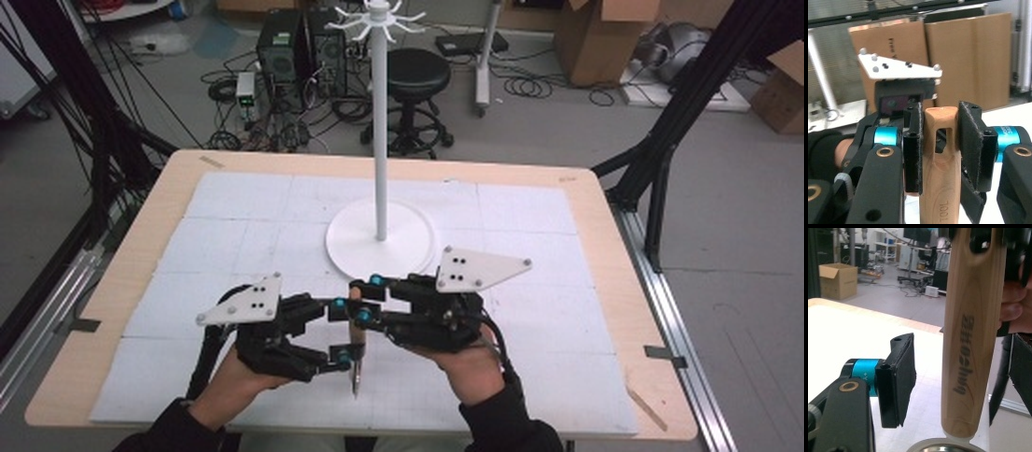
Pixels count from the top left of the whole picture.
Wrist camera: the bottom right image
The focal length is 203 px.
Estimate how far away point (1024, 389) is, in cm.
8.5
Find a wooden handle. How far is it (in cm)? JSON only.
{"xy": [971, 326], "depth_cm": 8.9}
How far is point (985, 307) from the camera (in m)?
0.086
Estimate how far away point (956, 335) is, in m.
0.091
